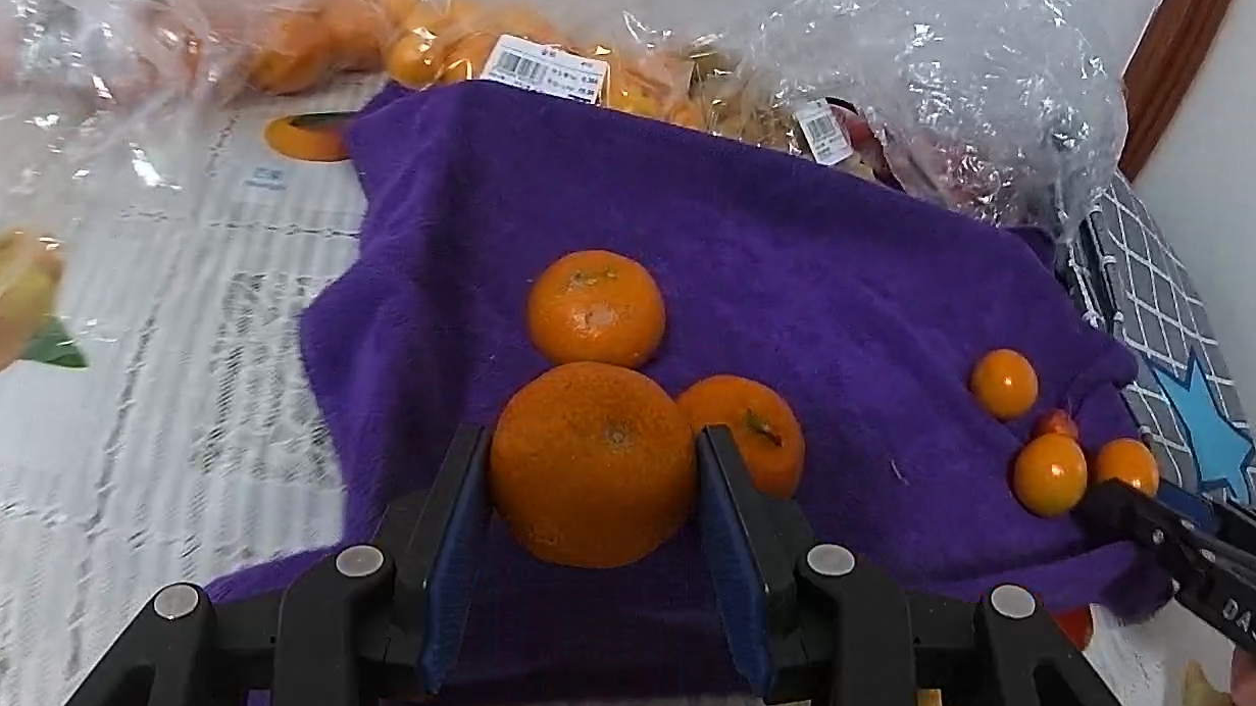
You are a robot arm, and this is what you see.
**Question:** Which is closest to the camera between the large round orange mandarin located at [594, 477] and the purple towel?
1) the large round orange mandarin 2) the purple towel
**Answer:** 1) the large round orange mandarin

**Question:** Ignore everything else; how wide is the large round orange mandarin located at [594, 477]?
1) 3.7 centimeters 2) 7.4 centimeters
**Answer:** 1) 3.7 centimeters

